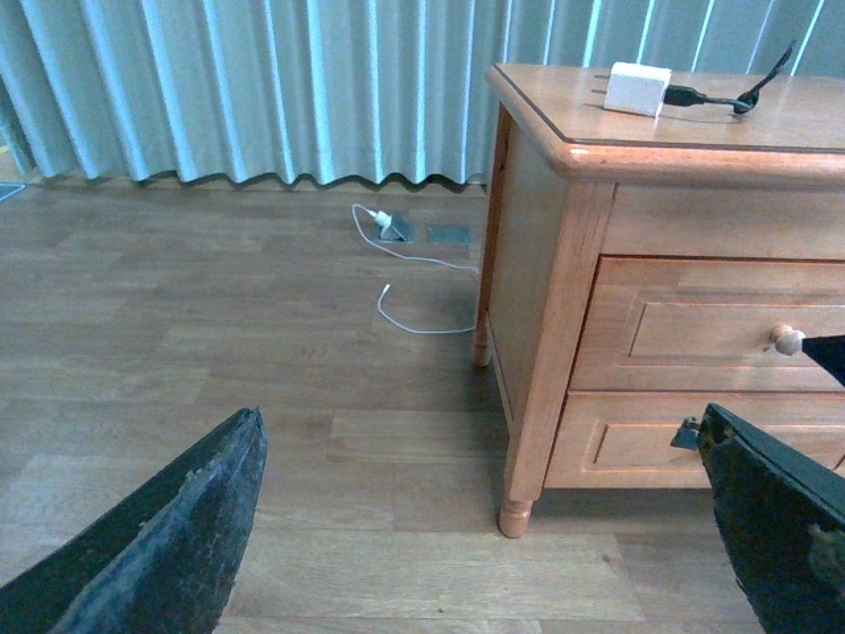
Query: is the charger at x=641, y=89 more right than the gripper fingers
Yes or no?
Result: Yes
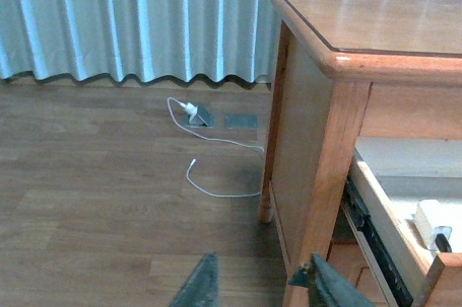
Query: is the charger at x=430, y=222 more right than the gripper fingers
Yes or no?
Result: Yes
